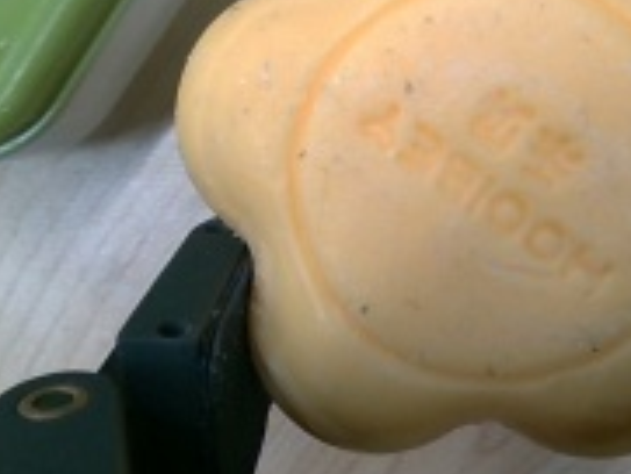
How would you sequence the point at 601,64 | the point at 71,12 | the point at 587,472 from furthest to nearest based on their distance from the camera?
the point at 587,472 → the point at 71,12 → the point at 601,64

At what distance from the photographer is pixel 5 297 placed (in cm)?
16.1

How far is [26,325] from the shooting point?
0.529 ft

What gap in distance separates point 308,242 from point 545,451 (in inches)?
4.13

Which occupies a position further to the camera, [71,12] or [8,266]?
[8,266]

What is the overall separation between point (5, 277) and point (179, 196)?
4.1 centimetres

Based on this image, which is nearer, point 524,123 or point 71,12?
point 524,123

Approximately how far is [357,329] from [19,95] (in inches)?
3.02

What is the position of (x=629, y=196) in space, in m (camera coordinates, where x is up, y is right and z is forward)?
(0.003, 0.025, 0.057)

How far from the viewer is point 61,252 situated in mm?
158

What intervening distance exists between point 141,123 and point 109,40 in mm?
33

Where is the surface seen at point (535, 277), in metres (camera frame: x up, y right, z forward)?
(-0.003, 0.018, 0.059)

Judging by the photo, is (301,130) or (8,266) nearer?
(301,130)

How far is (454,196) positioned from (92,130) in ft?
0.312

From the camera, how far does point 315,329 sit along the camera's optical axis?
0.062 m

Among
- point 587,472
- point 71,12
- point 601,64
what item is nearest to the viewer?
point 601,64

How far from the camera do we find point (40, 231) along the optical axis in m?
0.158

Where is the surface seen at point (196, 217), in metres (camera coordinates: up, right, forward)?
(0.004, -0.023, 0.151)

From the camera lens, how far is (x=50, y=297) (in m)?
0.159

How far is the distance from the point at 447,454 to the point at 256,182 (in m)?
0.104

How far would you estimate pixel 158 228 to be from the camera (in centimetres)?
15.3

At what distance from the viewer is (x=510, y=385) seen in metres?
0.061

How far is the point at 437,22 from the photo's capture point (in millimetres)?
56
